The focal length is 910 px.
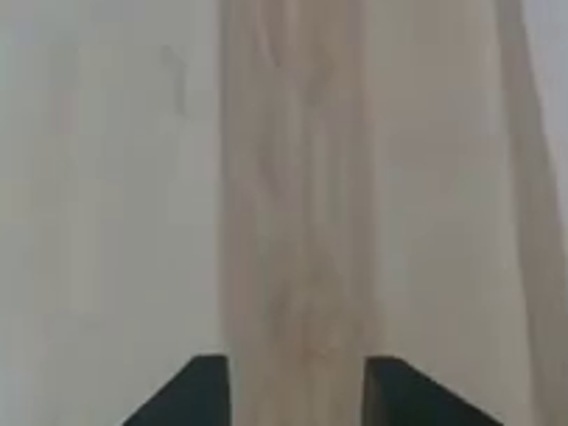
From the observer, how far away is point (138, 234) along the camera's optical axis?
0.266m

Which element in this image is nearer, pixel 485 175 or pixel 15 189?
pixel 15 189

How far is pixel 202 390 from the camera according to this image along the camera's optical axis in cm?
9.4

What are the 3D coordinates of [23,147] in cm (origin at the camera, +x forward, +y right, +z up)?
(26.9, -7.8, 2.0)

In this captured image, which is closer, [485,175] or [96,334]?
[96,334]

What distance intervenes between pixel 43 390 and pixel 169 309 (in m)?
0.042

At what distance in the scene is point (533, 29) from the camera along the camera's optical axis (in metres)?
0.305

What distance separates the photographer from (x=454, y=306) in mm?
273

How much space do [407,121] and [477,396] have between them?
0.087 meters

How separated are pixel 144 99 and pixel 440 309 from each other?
0.110 m

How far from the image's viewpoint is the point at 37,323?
0.254 meters

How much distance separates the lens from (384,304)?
27.0cm

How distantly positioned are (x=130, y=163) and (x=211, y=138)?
26mm

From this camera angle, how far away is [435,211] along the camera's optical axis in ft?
0.923

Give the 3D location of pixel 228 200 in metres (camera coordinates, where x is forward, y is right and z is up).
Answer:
(0.273, -0.017, 0.004)

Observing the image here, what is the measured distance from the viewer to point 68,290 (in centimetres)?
25.8

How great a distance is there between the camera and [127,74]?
0.921 ft

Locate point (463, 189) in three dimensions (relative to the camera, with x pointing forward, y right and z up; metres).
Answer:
(0.285, 0.055, 0.007)

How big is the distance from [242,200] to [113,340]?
57 millimetres

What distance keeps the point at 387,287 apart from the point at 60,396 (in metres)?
0.100
